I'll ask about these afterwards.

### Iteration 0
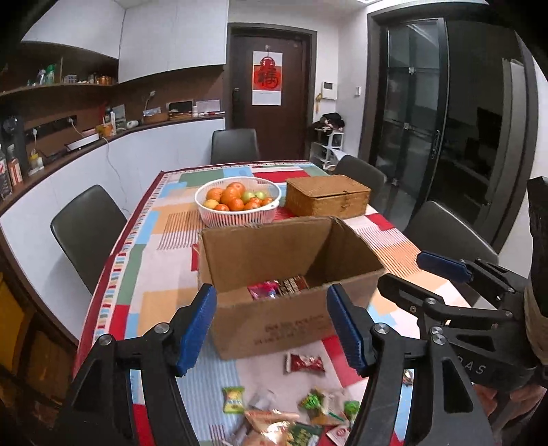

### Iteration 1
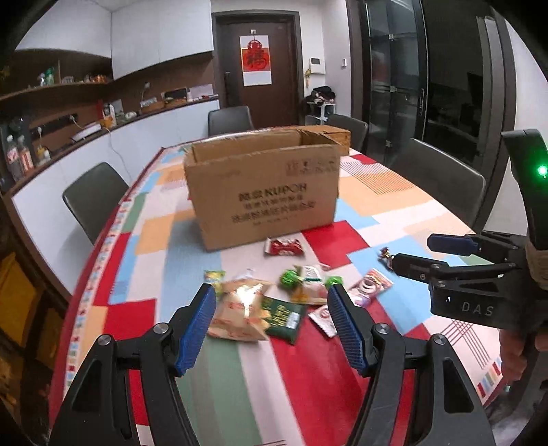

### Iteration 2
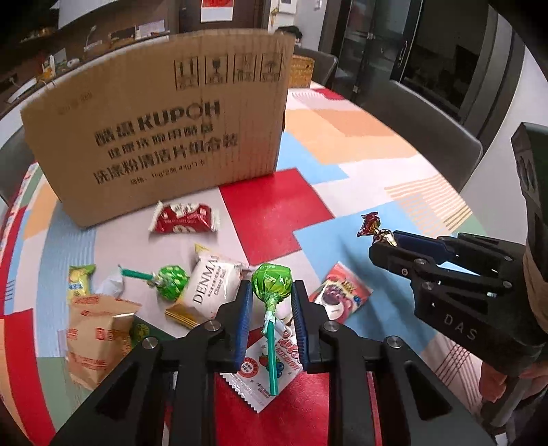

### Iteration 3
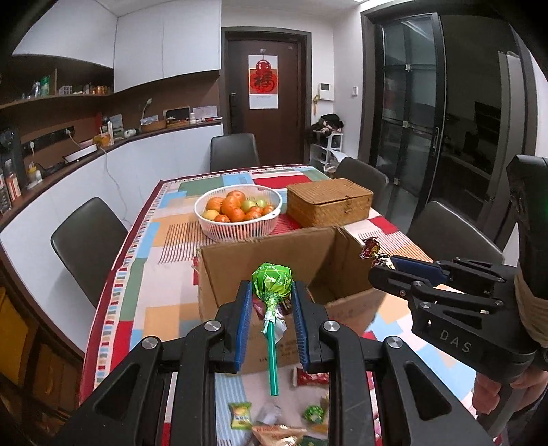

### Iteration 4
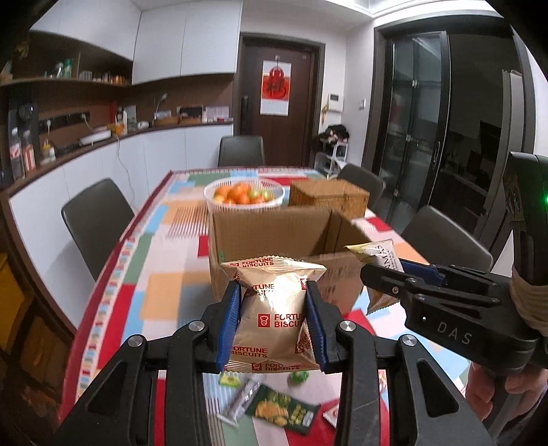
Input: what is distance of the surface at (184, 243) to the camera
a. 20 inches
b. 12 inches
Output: a
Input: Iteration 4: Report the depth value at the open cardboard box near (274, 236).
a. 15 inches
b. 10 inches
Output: a
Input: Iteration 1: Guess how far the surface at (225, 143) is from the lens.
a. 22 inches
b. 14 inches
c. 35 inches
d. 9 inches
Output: b
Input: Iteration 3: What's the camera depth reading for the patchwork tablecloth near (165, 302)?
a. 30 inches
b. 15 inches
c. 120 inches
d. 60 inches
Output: b
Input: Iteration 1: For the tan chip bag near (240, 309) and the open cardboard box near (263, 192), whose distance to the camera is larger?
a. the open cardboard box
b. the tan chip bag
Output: a
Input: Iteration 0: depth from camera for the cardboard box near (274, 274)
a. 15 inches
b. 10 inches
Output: a
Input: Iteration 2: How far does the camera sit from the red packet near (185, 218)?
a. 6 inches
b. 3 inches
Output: a
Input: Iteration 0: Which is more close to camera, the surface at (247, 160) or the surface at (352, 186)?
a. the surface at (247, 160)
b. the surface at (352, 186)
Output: b
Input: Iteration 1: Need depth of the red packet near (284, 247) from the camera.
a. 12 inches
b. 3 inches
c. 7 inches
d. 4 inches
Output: a
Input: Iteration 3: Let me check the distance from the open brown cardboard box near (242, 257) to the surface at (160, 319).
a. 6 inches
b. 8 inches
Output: b
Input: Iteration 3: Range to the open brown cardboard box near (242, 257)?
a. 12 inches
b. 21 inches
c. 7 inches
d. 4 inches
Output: a
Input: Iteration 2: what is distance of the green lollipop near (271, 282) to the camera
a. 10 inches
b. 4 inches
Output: b
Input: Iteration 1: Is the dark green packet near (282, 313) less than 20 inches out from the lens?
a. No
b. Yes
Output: b
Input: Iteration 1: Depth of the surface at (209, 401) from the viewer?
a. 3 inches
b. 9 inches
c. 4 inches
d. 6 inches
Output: d
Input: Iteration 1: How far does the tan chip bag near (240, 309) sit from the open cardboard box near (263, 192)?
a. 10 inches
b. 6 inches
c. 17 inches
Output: b
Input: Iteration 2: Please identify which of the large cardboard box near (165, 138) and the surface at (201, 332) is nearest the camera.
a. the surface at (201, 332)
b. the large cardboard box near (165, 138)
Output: a
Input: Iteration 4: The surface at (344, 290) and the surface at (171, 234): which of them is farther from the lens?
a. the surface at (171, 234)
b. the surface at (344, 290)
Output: a
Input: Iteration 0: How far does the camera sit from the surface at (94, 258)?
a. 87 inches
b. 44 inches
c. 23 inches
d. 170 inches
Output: c
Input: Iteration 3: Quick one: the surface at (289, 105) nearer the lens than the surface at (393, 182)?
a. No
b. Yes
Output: a
